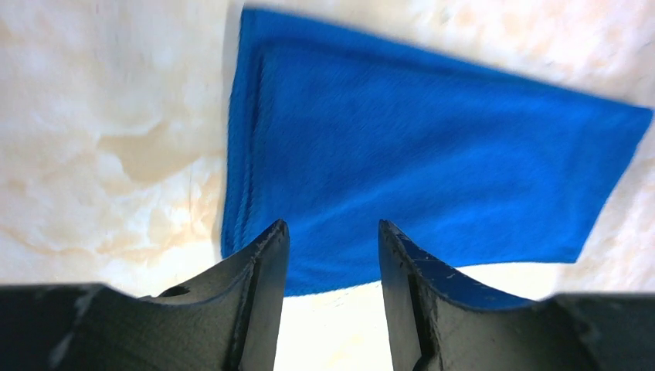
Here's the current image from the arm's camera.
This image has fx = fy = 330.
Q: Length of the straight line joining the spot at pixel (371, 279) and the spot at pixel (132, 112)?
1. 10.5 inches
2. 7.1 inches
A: 2
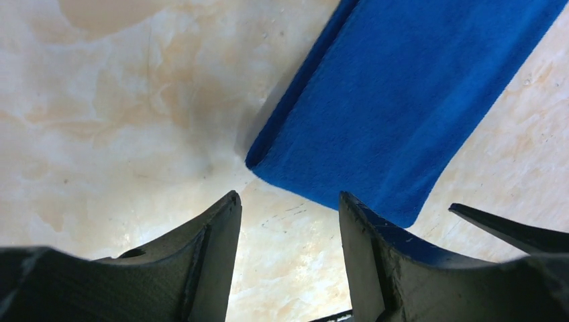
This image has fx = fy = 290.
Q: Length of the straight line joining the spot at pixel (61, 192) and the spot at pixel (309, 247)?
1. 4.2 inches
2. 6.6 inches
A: 2
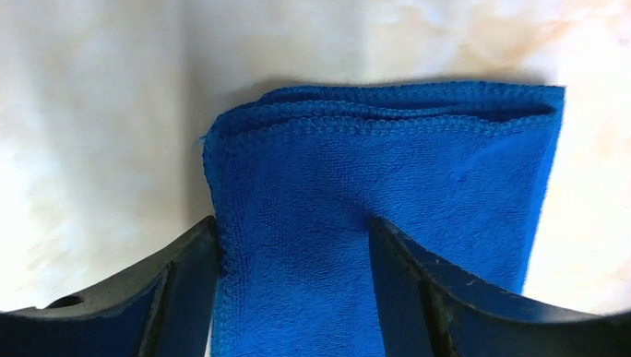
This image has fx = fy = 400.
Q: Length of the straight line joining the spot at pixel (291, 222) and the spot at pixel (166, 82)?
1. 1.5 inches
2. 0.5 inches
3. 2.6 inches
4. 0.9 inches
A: 3
